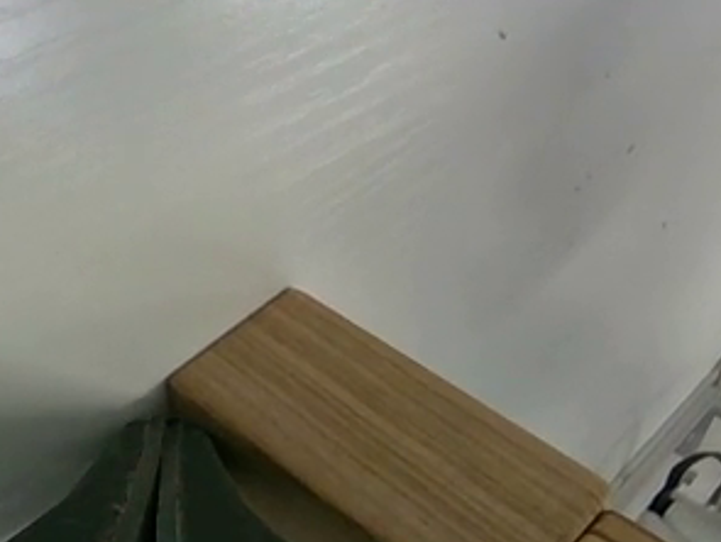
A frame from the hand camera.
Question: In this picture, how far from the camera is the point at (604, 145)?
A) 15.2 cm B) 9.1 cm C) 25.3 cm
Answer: C)

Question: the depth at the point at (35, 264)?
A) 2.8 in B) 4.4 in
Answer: B)

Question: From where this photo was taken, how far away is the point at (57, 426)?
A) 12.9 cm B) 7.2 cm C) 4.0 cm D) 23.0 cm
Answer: A)

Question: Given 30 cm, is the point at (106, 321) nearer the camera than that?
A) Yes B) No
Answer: A)

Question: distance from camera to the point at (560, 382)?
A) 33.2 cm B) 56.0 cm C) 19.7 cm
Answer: A)

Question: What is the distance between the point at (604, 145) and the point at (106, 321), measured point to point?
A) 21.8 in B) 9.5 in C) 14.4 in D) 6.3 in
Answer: D)

